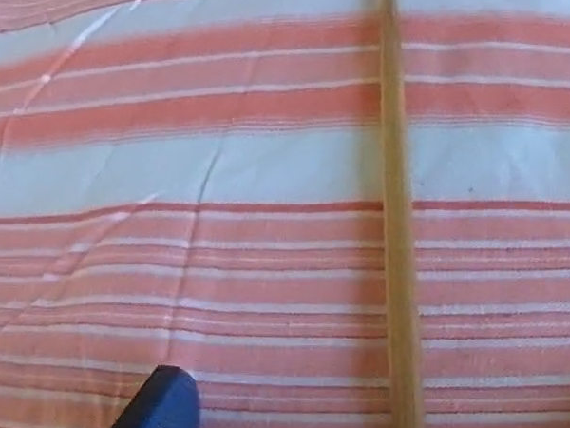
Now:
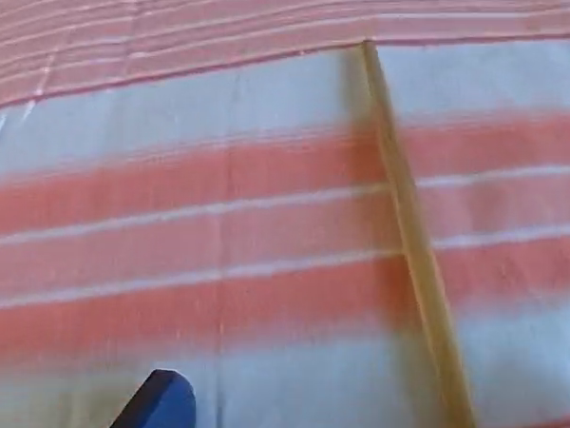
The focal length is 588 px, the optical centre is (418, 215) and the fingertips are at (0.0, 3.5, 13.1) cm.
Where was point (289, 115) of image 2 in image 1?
[321, 7]
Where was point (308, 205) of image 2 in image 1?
[321, 54]
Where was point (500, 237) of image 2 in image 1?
[464, 78]
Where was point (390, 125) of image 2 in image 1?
[392, 13]
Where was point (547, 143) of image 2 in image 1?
[518, 30]
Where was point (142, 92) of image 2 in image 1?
out of view
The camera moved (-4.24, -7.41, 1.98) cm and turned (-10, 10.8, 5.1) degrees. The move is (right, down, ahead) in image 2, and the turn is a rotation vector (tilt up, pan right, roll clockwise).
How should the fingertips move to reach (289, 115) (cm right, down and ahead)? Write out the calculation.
Same point in image 1: (321, 7)
Lens distortion: noticeable, but triangulation still works here
With the camera's turn undone = (321, 7) rotated by (10, -10.8, -5.1) degrees = (162, -117)
Parallax in y = -117 - 115 = -232 px
Pixels from centre = -117 - 215 = -332 px
Depth = (focal length × move down - pixels from centre × move ahead) / parallax = (588 × (-7.41) - (-332) × 1.98) / (-232) = (-4357.08 - (-657.36)) / (-232) = -3699.72 / (-232) = 15.9 cm
Right of the camera = (x - centre x) × depth / focal length = (289 - 418) × 15.9 / 588 = -3.5 cm
Down from the camera = (y - centre y) × depth / focal length = (115 - 215) × 15.9 / 588 = -2.7 cm
From the fingertips = (right, down, depth) - fingertips = (-3.5, -2.7, 15.9) - (0.0, 3.5, 13.1) = (-3.5, -6.2, 2.8) cm
Between the fingers? no
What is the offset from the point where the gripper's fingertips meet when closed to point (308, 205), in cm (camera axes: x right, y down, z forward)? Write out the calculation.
Same point in image 1: (321, 54)
Lens distortion: small
With the camera's turn undone = (321, 54) rotated by (10, -10.8, -5.1) degrees = (170, -60)
Parallax in y = -60 - 205 = -265 px
Pixels from centre = -60 - 215 = -275 px
Depth = (focal length × move down - pixels from centre × move ahead) / parallax = (588 × (-7.41) - (-275) × 1.98) / (-265) = (-4357.08 - (-544.5)) / (-265) = -3812.58 / (-265) = 14.4 cm
Right of the camera = (x - centre x) × depth / focal length = (308 - 418) × 14.4 / 588 = -2.7 cm
Down from the camera = (y - centre y) × depth / focal length = (205 - 215) × 14.4 / 588 = -0.2 cm
From the fingertips = (right, down, depth) - fingertips = (-2.7, -0.2, 14.4) - (0.0, 3.5, 13.1) = (-2.7, -3.7, 1.3) cm
Between the fingers? no
